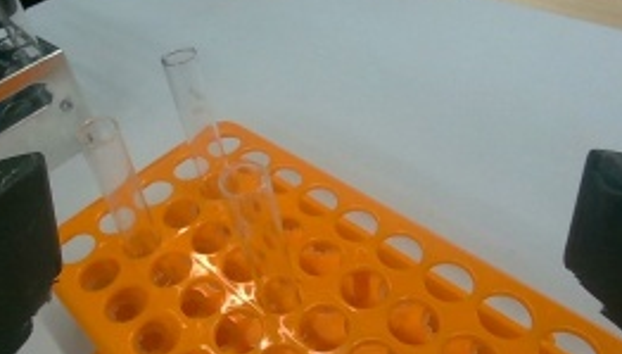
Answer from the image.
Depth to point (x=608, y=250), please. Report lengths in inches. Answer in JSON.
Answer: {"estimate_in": 3.2}
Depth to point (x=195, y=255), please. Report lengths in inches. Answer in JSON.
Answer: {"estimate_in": 8.6}
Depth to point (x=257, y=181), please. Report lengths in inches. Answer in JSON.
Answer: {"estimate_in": 6.0}
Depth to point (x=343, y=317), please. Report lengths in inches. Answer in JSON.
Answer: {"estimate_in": 7.6}
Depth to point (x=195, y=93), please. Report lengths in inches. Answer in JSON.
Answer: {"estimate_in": 8.5}
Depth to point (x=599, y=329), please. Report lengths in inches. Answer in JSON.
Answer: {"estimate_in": 7.1}
